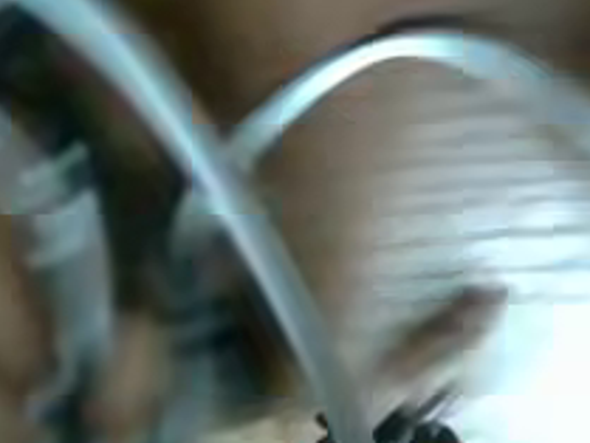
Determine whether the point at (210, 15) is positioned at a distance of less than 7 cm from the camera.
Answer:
No
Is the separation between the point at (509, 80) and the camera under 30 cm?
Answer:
Yes
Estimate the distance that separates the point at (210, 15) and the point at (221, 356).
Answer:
Approx. 6.3 cm
